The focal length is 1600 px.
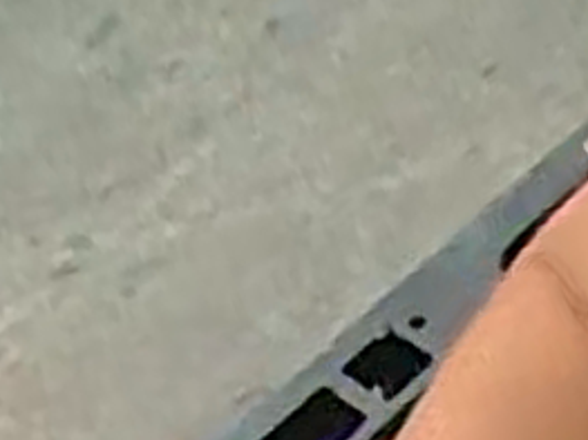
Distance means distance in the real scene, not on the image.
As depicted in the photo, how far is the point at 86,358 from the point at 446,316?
0.290 metres

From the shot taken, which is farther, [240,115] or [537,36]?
[240,115]

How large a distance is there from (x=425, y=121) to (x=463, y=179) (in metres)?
0.051

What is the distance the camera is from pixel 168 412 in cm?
91.9

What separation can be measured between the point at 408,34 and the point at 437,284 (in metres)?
0.247

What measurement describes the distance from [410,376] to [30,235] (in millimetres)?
379

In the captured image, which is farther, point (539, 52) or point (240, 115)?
point (240, 115)

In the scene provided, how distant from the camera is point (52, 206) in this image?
1.038m

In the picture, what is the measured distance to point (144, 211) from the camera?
3.265 feet

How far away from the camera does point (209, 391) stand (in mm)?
929

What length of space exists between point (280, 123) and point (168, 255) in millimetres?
108

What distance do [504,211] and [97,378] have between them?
0.294 meters

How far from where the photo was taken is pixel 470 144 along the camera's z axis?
3.172ft

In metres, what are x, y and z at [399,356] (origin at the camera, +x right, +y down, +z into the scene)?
(0.049, 0.064, 0.745)

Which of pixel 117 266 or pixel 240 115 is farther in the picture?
pixel 240 115

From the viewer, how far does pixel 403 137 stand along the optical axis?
95.4 centimetres

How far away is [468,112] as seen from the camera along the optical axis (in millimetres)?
950

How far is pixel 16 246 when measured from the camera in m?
1.044

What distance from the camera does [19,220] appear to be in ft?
3.434

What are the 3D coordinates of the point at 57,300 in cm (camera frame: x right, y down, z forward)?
(-14.0, 4.8, 97.6)

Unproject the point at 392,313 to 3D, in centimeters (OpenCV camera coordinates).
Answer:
(4.5, 4.3, 73.5)
